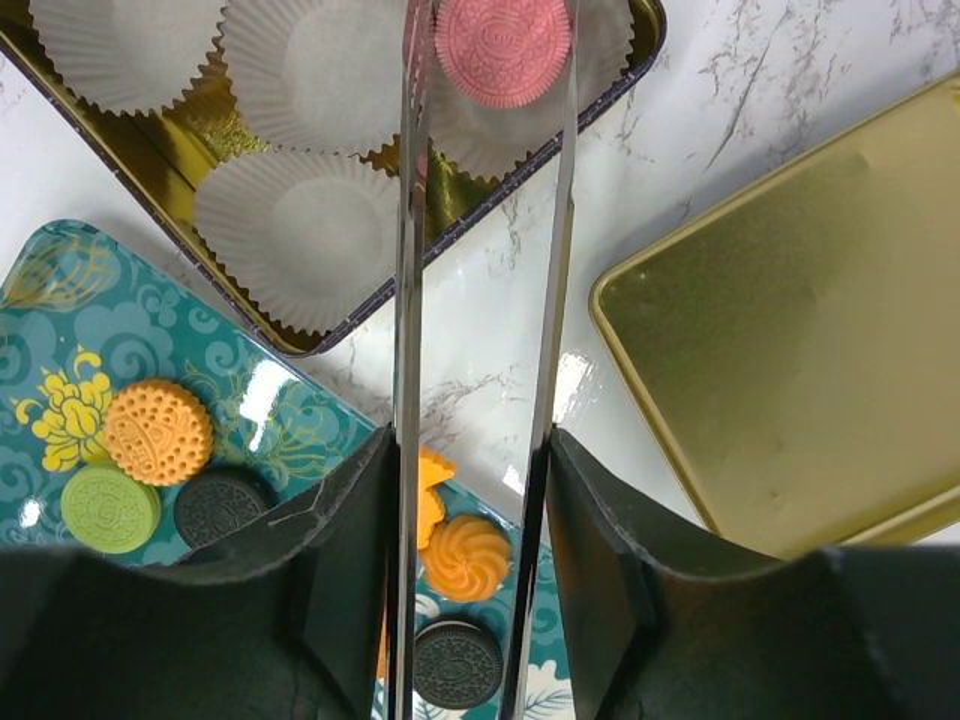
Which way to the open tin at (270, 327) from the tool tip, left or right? Left
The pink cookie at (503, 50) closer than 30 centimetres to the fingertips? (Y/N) Y
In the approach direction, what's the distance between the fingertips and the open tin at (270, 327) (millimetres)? 67 millimetres
